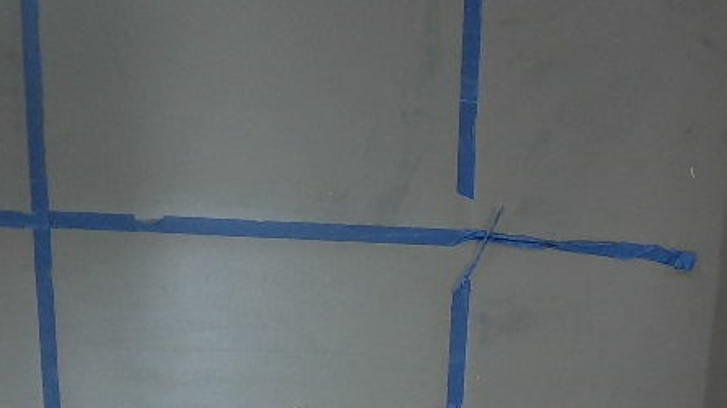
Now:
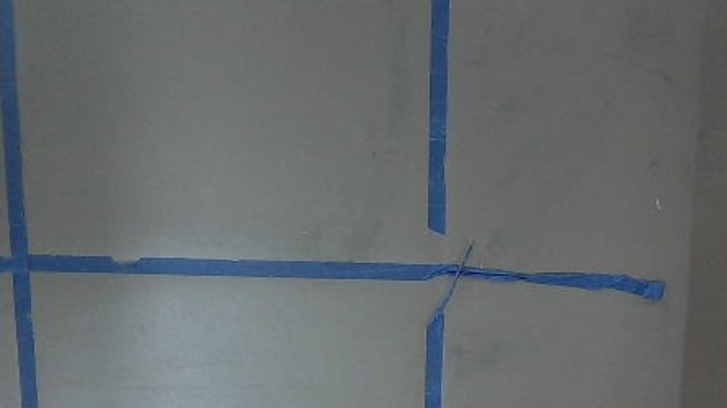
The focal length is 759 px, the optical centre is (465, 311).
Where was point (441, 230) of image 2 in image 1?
[470, 195]
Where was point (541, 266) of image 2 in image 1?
[570, 234]
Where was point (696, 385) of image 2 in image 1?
[724, 359]
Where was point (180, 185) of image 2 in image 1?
[205, 142]
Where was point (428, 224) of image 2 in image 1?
[457, 188]
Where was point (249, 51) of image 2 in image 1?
[277, 5]
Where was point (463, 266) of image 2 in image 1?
[490, 232]
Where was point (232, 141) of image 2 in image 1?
[259, 98]
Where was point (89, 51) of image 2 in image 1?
[113, 2]
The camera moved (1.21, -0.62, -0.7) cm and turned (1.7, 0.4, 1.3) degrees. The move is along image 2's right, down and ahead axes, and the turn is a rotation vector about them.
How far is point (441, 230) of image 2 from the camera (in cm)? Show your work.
In image 1: (470, 195)
Lens distortion: small
Without the rotation = (470, 195) rotated by (-1.7, -0.4, -1.3) degrees = (462, 218)
Parallax in x = 462 − 441 = 21 px
Pixels from centre = 462 − 465 = -3 px
Depth = (focal length × move right − pixels from centre × move ahead) ÷ parallax = (759 × 1.21 − (-3) × (-0.7)) ÷ 21 = (918.39 − 2.1) ÷ 21 = 916.29 ÷ 21 = 43.6 cm
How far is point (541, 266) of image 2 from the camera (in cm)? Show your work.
In image 1: (570, 234)
Lens distortion: small
Without the rotation = (570, 234) rotated by (-1.7, -0.4, -1.3) degrees = (563, 254)
Parallax in x = 563 − 541 = 22 px
Pixels from centre = 563 − 465 = 98 px
Depth = (focal length × move right − pixels from centre × move ahead) ÷ parallax = (759 × 1.21 − 98 × (-0.7)) ÷ 22 = (918.39 − (-68.6)) ÷ 22 = 986.99 ÷ 22 = 44.9 cm
